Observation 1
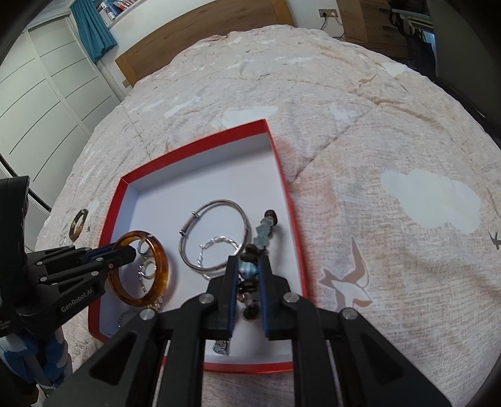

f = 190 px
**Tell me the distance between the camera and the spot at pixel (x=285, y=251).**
5.5 inches

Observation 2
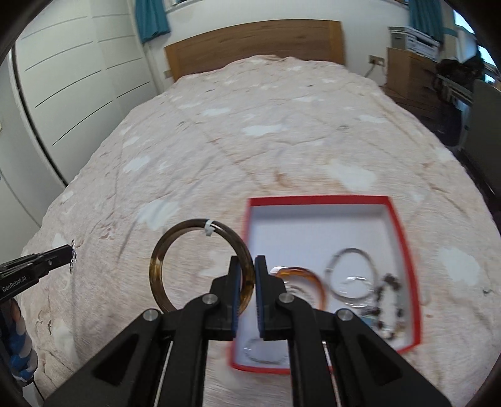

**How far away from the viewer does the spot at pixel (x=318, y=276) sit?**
7.8 inches

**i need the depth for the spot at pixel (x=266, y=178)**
13.0 inches

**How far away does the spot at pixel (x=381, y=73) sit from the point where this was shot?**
42.8 inches

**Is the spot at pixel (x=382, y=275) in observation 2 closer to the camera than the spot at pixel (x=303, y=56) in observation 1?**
yes

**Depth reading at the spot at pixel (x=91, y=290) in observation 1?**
3.6 inches

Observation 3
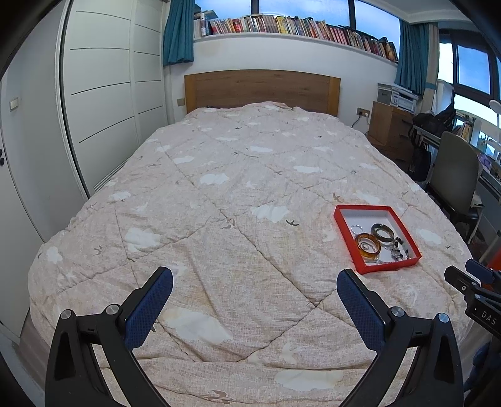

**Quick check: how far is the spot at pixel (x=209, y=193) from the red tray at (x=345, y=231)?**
16.0 inches

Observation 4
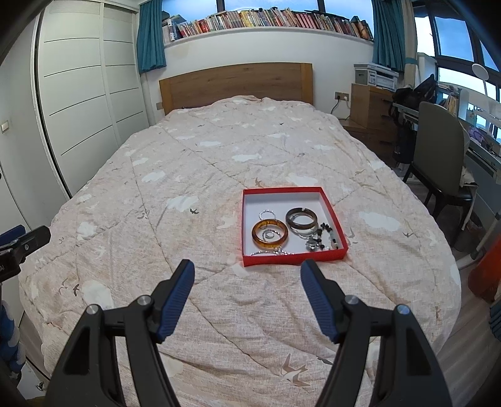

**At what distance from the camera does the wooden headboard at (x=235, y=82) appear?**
61.6 inches

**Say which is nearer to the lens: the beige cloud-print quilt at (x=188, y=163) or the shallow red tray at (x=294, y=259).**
the shallow red tray

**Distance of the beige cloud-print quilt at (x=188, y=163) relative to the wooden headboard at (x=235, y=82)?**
53.4 inches

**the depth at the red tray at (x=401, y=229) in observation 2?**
7.4 inches

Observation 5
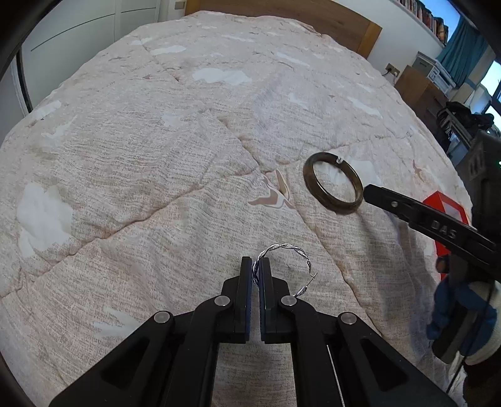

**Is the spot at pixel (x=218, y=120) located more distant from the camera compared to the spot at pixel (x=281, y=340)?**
yes

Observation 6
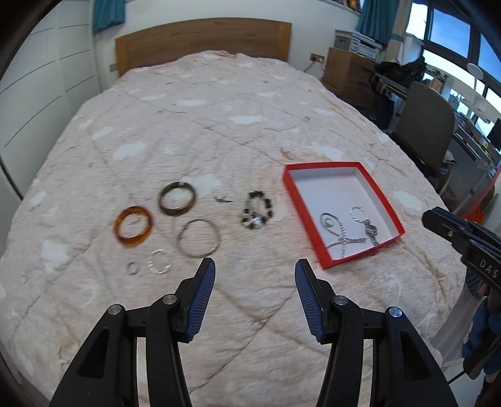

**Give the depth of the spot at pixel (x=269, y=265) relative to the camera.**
10.9 inches

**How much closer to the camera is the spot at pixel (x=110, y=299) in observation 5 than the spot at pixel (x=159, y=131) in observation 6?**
15.3 inches

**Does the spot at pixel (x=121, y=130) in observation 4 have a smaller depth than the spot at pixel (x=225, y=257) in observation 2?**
no

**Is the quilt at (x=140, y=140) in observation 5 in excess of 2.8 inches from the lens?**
yes

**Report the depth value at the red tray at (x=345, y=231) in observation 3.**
17.2 inches

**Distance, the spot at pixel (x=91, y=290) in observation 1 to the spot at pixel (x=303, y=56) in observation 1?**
25.3 inches

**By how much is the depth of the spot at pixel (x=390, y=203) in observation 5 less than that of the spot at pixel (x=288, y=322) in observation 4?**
4.3 inches

